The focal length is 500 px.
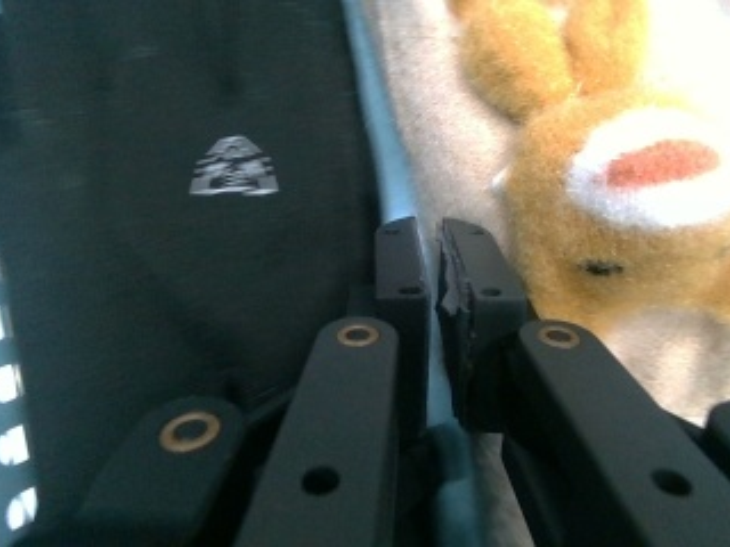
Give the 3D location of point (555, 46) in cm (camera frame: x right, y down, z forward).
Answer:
(4.2, -5.0, 10.6)

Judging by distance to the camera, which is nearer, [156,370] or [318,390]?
[318,390]

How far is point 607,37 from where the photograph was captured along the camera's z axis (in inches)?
4.20

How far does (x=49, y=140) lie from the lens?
11.5 cm

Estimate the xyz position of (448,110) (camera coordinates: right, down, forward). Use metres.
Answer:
(0.019, -0.036, 0.109)

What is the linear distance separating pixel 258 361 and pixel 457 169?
0.058 meters

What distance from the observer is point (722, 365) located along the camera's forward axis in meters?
0.099

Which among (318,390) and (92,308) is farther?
(92,308)

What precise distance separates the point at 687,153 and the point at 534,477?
0.230 ft

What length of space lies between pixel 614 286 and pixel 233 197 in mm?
83

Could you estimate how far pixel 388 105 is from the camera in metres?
0.111

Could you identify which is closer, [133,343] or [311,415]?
[311,415]

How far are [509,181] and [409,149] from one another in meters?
0.024

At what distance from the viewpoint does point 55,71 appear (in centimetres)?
11.7

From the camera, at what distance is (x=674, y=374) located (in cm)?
10.1

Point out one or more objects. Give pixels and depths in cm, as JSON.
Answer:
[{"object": "orange nose", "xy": [664, 162], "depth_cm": 9.4}, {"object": "black cloth", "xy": [174, 229], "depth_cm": 10.9}]

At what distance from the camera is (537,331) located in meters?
0.077

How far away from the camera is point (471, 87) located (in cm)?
11.0
